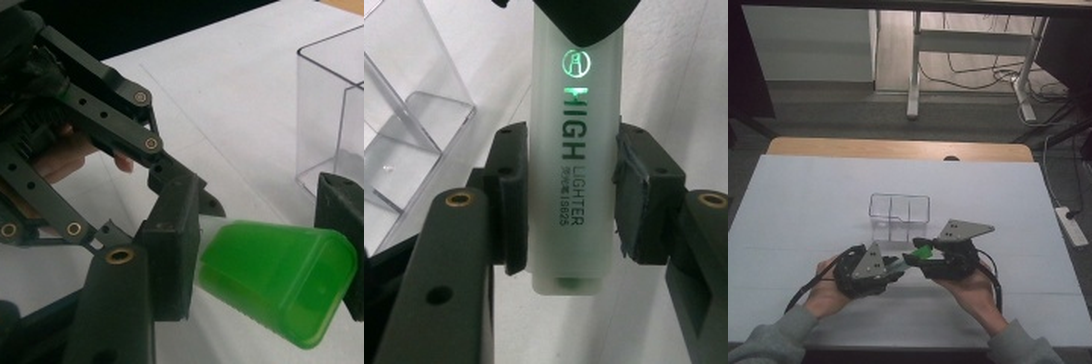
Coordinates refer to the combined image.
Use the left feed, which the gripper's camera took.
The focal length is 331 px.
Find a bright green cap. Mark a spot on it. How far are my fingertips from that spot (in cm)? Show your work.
Where the fingertips would meet: pixel (254, 200), depth ≈ 11.2 cm
Bright green cap: pixel (278, 278), depth ≈ 7.2 cm
Ahead = object depth - fingertip depth = 7.2 - 11.2 = -4.0 cm
Right of the fingertips ≈ 0.2 cm
Down from the fingertips ≈ 1.4 cm
Straight-line distance = √(ahead² + right² + down²) = √((-4.0)² + 0.2² + 1.4²) = 4.2 cm
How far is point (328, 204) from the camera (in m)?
0.092
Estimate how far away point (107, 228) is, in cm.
12.6
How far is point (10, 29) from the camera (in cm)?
12.5
